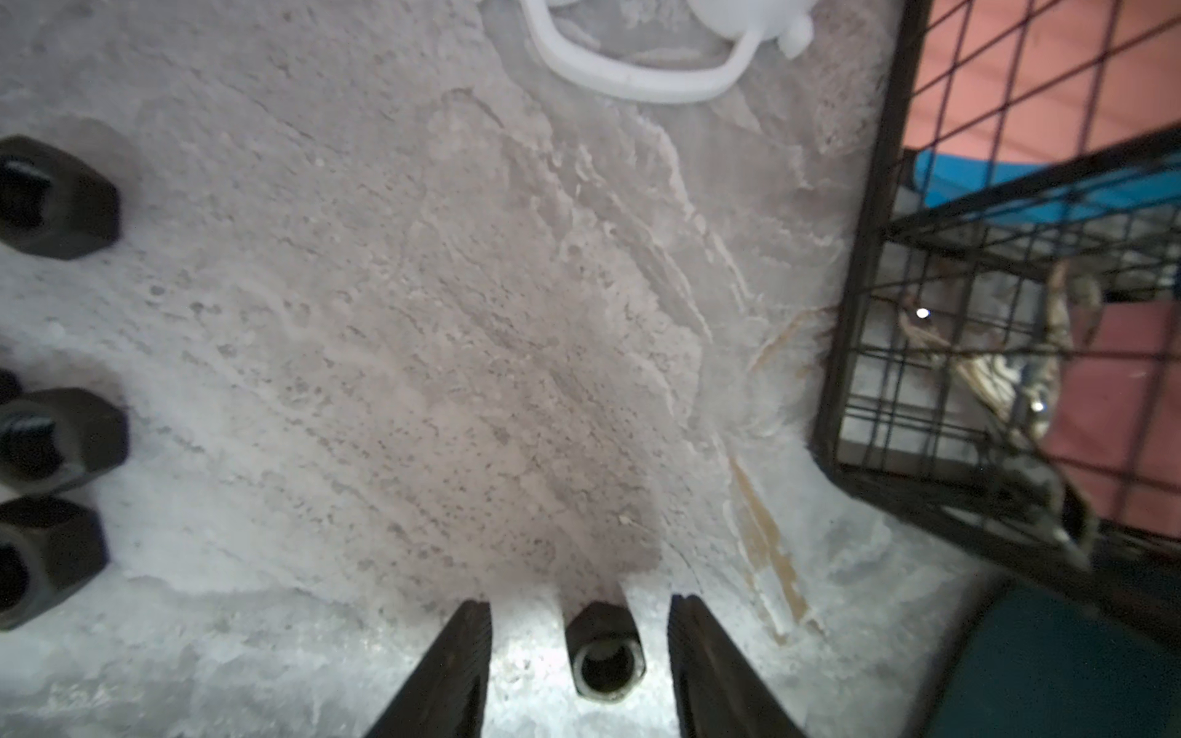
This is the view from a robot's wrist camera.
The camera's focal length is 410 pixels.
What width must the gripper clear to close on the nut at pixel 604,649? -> About 1.7 cm.
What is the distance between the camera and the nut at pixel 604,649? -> About 9.8 cm.
